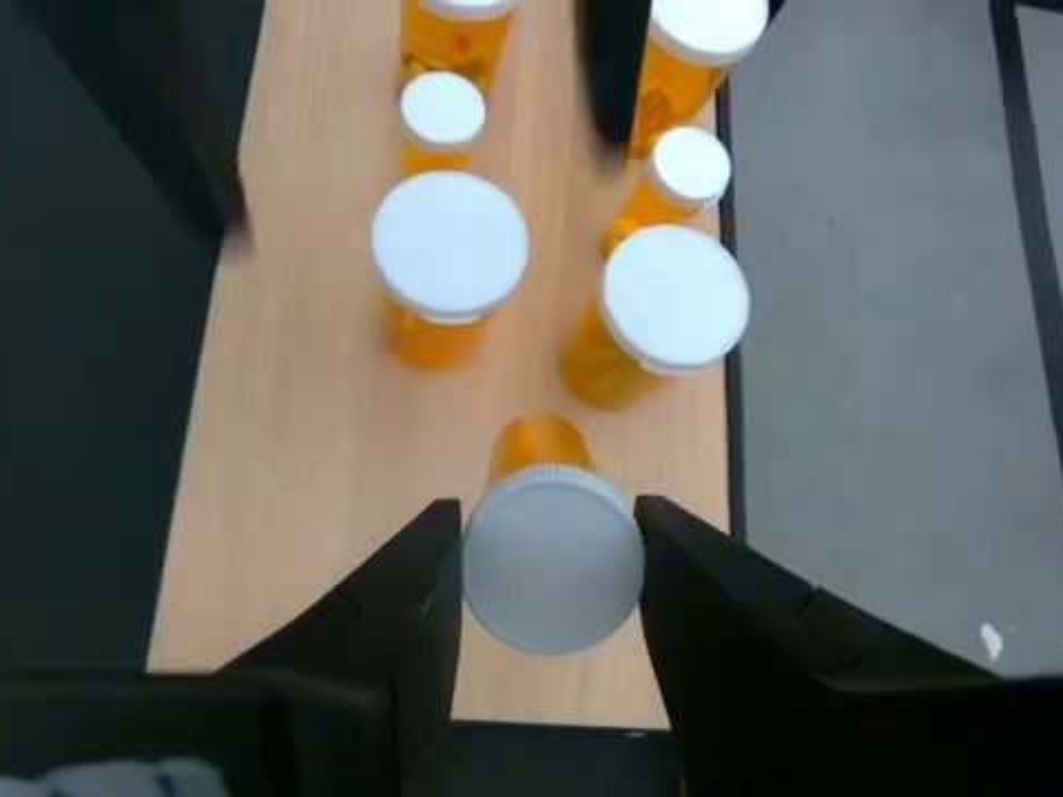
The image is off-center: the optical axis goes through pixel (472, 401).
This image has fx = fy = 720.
I need the 3D location of the orange white-capped medicine bottle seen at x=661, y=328 in the camera's coordinate frame (x right, y down, z forward). What is it in centimetres?
Answer:
(5.5, -2.1, 20.9)
